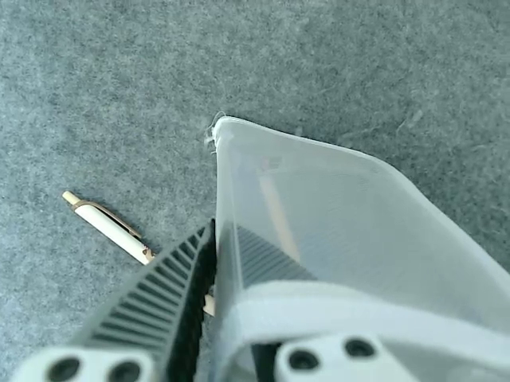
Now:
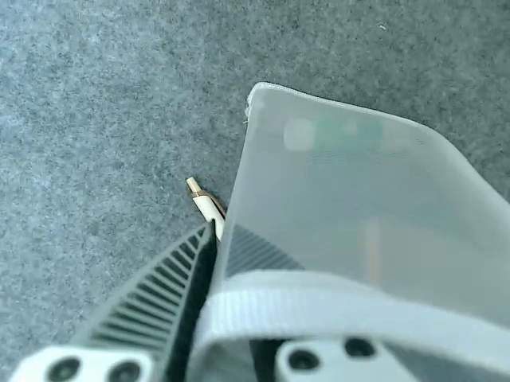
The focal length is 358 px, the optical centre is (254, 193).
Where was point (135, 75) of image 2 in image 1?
out of view
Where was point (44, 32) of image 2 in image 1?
out of view
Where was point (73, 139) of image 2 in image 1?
out of view
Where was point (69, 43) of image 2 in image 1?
out of view
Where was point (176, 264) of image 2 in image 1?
on the gripper
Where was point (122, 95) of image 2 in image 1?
out of view
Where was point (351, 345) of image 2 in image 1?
on the gripper
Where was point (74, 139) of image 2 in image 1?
out of view
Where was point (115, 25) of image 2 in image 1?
out of view
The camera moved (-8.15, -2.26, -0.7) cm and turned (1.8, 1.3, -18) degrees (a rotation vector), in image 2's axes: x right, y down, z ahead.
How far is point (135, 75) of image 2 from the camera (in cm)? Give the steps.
In image 1: out of view, so can't triangulate
Depth ≈ 24.1 cm
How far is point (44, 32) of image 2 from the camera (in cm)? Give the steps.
In image 1: out of view, so can't triangulate
Depth ≈ 23.5 cm
